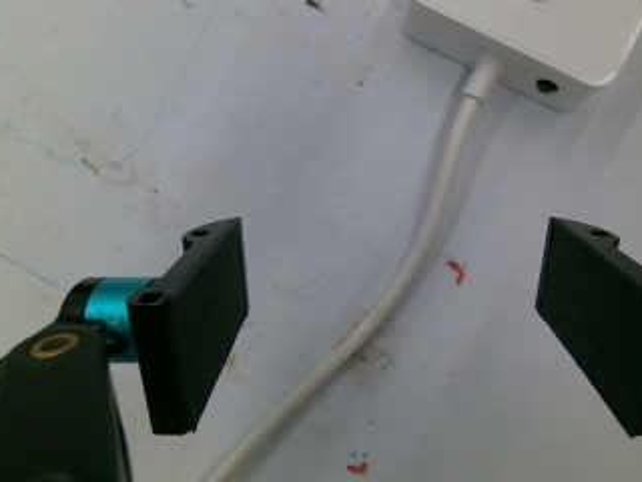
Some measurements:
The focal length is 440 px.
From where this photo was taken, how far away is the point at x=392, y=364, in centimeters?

18.9 cm

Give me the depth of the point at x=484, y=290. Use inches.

7.3 in

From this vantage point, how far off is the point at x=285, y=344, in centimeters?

19.5 cm

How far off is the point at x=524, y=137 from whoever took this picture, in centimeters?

18.3 cm

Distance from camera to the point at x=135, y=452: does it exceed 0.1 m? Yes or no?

yes

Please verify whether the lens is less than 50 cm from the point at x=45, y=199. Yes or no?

yes

